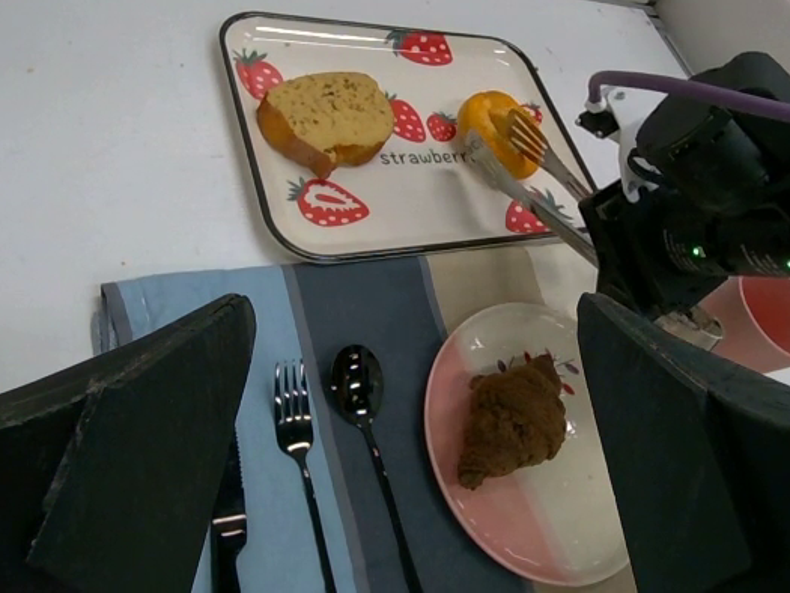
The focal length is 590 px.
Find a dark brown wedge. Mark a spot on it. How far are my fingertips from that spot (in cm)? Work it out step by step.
Where the fingertips would meet: at (414, 304), depth ≈ 14.9 cm
Dark brown wedge: at (516, 416), depth ≈ 40.0 cm
Ahead = object depth − fingertip depth = 40.0 − 14.9 = 25.1 cm
Right of the fingertips ≈ 6.0 cm
Down from the fingertips ≈ 10.3 cm
Straight-line distance = √(ahead² + right² + down²) = √(25.1² + 6.0² + 10.3²) = 27.8 cm
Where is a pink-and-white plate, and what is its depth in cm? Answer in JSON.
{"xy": [554, 533], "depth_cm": 41.3}
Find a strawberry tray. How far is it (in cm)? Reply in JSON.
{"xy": [404, 232], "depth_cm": 49.9}
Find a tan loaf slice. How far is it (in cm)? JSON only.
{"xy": [327, 112], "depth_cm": 50.3}
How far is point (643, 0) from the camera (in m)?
0.970
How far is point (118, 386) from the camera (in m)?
0.087
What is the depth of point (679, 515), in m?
0.089
